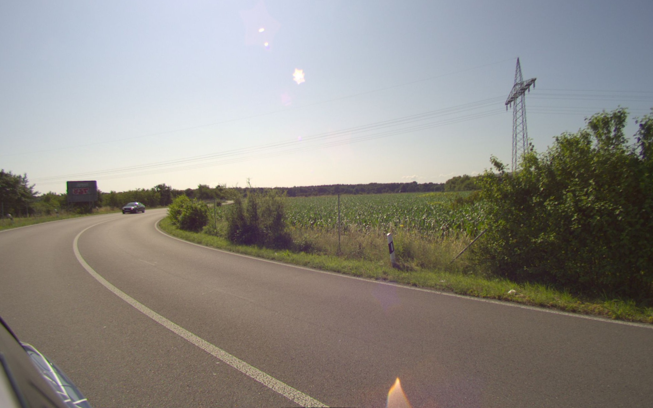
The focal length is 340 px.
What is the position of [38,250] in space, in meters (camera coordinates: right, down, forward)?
(-10.43, 1.69, 12.52)

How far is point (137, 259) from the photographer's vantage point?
401 inches

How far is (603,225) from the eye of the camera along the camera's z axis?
5713mm

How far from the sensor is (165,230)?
21.8 metres

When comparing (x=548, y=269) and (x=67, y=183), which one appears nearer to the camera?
(x=548, y=269)

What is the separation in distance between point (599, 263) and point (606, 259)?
142 millimetres

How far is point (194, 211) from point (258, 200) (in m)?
9.03

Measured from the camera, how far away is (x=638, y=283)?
5.70 meters

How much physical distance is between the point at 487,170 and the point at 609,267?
8.87 ft

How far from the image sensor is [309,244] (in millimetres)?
11623

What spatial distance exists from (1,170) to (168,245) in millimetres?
68789

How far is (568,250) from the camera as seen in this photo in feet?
20.6

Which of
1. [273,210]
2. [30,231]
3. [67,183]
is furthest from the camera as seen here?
[67,183]

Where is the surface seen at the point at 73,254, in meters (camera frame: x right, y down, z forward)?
(-8.24, 1.68, 11.27)

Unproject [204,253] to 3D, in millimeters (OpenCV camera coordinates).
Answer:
(-4164, 1749, 12109)

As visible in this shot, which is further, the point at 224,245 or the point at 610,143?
the point at 224,245

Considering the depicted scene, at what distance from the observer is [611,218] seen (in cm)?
565

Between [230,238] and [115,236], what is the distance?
23.7 feet

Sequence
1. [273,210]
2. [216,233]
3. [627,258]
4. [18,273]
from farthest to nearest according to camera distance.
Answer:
1. [216,233]
2. [273,210]
3. [18,273]
4. [627,258]

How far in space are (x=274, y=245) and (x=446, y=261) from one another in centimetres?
650

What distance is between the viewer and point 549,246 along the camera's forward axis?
260 inches

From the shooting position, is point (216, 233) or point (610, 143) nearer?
point (610, 143)

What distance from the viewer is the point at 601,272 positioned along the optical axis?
6.15 metres
